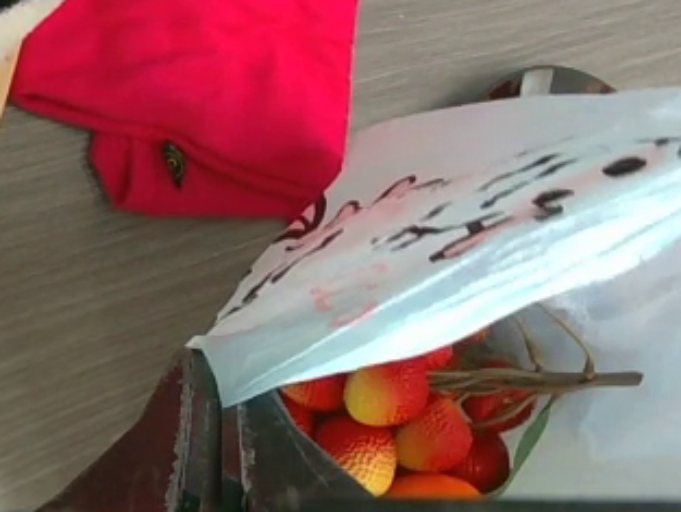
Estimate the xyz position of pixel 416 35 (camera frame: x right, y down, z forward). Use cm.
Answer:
(4.4, -13.0, 51.6)

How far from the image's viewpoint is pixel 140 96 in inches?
15.17

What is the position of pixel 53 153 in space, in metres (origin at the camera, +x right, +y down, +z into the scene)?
(-0.132, -0.047, 0.381)

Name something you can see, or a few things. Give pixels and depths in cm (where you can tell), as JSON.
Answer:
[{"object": "plastic bag", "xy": [584, 227]}, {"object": "red cloth", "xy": [225, 44], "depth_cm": 41.6}]

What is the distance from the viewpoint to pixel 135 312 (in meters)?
0.394

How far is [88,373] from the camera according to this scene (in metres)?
0.377

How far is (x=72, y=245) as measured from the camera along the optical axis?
381 mm

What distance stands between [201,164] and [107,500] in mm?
336

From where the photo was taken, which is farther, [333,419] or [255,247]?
[255,247]

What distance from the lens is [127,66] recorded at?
38.4 cm

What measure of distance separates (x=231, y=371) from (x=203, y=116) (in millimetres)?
293

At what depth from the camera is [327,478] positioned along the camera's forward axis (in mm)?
90

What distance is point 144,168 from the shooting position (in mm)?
392

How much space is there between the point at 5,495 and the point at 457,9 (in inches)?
15.01

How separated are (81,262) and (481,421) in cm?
20.2

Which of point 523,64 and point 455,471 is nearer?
point 455,471

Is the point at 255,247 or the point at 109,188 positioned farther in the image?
the point at 255,247

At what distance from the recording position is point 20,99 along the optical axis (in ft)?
1.189
